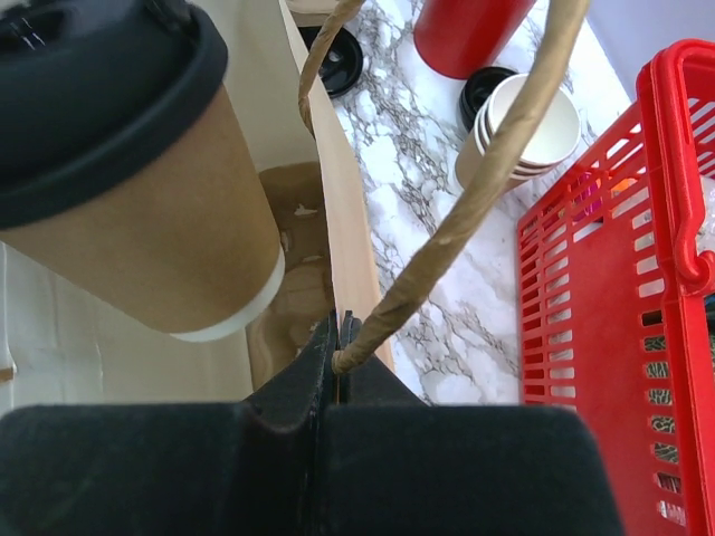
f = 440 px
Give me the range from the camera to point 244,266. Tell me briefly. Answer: 15.2 cm.
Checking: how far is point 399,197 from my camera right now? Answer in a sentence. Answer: That's 47.4 cm.
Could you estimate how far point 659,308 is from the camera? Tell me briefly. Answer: Around 25.8 cm.
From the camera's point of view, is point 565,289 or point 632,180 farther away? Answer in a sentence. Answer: That would be point 565,289.
